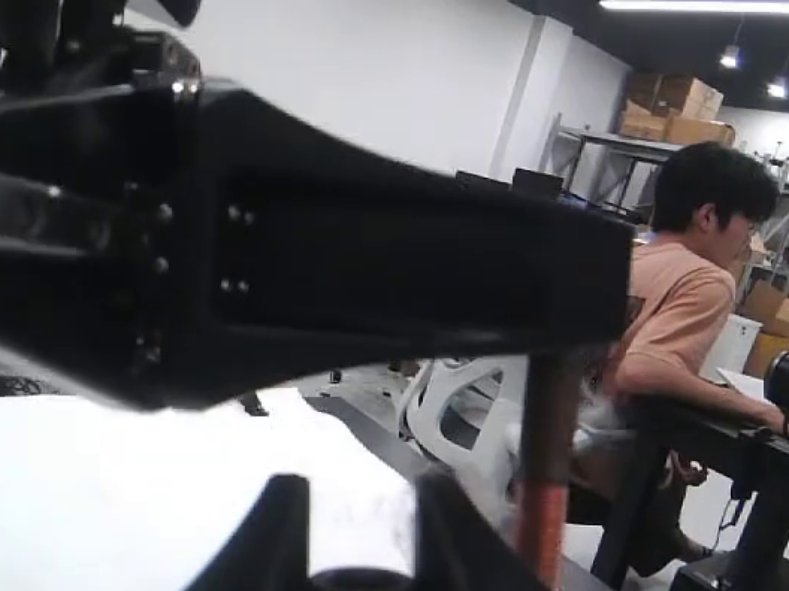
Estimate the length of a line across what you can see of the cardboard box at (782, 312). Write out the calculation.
Real size ~ 35.0 cm
Endpoints: (774, 335), (788, 297)
Apparent size = sqrt((788 - 774)**2 + (335 - 297)**2) = 40 px
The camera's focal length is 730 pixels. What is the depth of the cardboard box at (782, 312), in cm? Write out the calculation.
Distance = focal length * real size / apparent size = 730 * 35.0 / 40 = 638.8 cm
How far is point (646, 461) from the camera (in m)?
1.449
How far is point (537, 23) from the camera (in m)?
6.563
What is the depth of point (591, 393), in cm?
168.0
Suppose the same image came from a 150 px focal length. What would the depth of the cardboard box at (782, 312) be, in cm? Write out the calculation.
Distance = focal length * real size / apparent size = 150 * 35.0 / 40 = 131.2 cm
